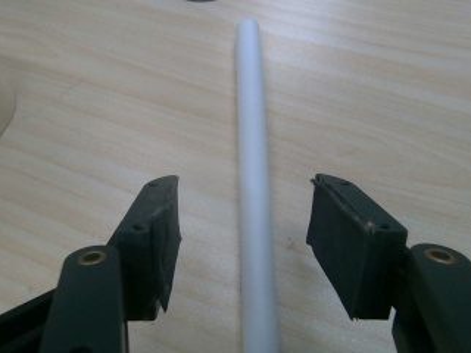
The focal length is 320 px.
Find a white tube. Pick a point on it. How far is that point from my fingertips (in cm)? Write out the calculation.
Where the fingertips would meet: at (241, 195), depth ≈ 11.2 cm
White tube: at (261, 327), depth ≈ 11.1 cm
Forward = object depth - fingertip depth = 11.1 - 11.2 = -0.1 cm
Right of the fingertips ≈ 0.7 cm
Down from the fingertips ≈ 4.6 cm
Total distance = √(forward² + right² + down²) = √((-0.1)² + 0.7² + 4.6²) = 4.7 cm
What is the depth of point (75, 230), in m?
0.13
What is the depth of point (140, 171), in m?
0.14
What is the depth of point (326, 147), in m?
0.14
